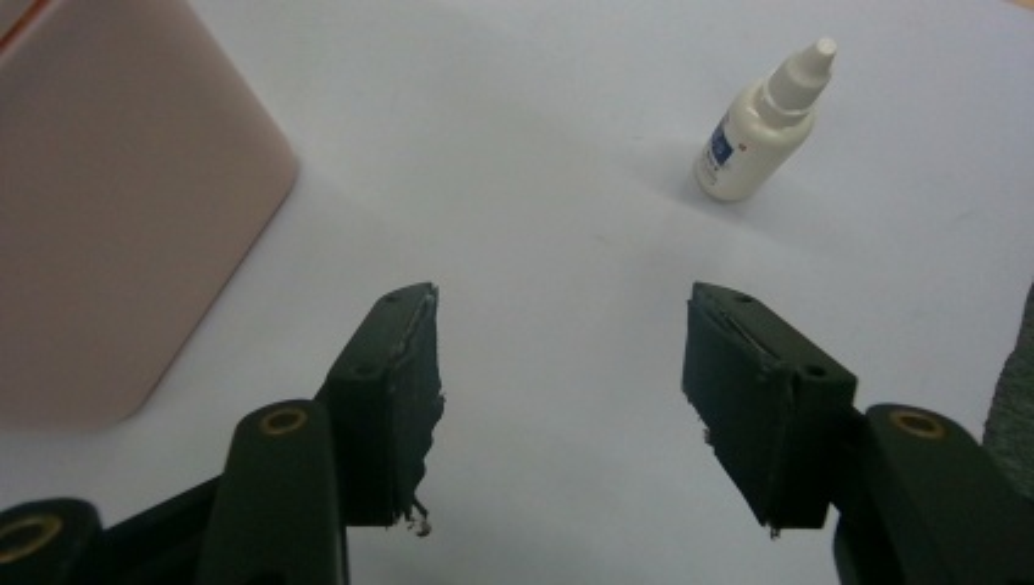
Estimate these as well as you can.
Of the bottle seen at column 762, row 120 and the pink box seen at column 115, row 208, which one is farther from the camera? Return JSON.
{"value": "bottle"}
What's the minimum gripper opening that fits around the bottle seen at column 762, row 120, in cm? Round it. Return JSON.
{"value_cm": 3}
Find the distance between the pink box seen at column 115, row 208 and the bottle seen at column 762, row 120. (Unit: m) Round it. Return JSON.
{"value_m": 0.22}
